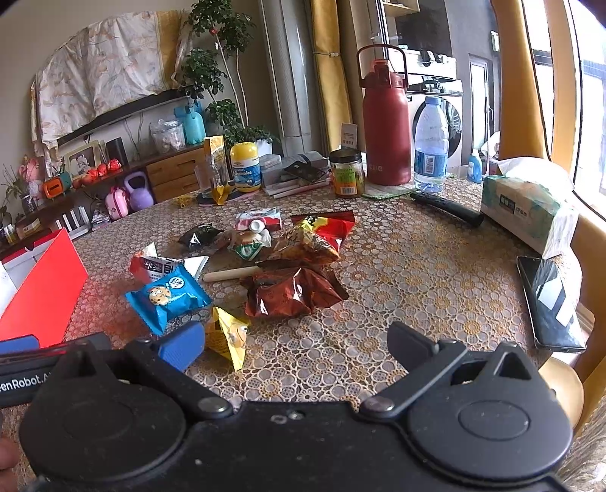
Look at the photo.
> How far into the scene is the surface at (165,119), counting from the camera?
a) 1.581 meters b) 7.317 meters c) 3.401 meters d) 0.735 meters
a) 1.581 meters
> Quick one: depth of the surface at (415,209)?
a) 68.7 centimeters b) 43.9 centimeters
b) 43.9 centimeters
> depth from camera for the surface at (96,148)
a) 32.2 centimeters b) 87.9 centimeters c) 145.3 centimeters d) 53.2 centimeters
c) 145.3 centimeters
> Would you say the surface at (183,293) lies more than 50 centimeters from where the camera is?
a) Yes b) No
b) No
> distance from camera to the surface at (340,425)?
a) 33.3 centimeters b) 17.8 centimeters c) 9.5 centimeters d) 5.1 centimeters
d) 5.1 centimeters
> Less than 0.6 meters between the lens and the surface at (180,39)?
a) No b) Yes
a) No
